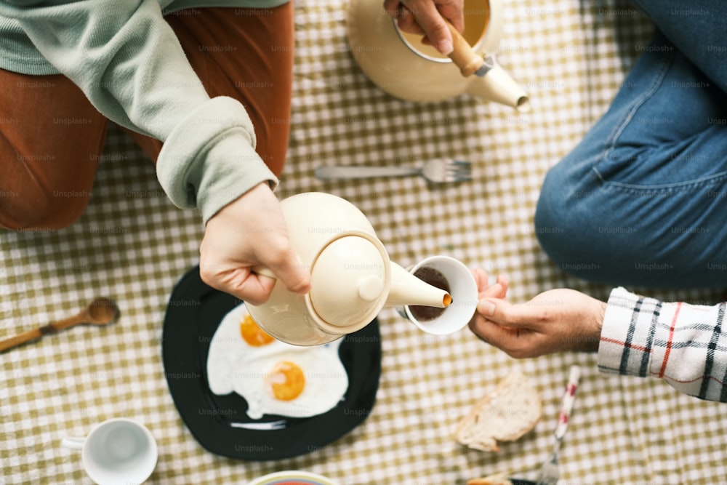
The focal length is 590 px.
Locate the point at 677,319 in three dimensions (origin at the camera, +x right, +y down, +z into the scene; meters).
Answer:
(0.43, 0.10, 0.80)

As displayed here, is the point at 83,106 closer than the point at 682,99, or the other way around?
the point at 83,106

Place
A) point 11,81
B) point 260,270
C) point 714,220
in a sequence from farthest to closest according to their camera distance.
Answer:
point 714,220 > point 11,81 > point 260,270

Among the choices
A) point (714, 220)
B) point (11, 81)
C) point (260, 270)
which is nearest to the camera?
point (260, 270)

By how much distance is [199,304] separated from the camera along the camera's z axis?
0.92 m

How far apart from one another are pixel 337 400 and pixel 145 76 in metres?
0.58

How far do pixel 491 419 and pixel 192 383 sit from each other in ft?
1.60

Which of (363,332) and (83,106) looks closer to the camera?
(83,106)

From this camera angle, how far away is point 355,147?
3.30 ft

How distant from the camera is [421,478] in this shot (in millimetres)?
989

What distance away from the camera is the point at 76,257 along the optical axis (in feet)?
3.13

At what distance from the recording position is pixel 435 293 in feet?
2.03

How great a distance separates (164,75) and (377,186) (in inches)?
19.3

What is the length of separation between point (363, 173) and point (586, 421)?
0.58 meters

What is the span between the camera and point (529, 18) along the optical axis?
1.04 m

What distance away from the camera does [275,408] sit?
93cm

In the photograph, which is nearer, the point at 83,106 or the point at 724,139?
the point at 83,106

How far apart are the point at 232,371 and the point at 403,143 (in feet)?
1.55

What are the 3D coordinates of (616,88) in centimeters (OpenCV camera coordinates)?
(46, -28, 106)

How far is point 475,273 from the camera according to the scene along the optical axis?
85cm

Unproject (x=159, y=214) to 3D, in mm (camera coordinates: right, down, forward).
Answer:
(-336, -45, 971)

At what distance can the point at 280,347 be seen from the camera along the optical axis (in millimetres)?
937

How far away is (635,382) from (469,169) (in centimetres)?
47
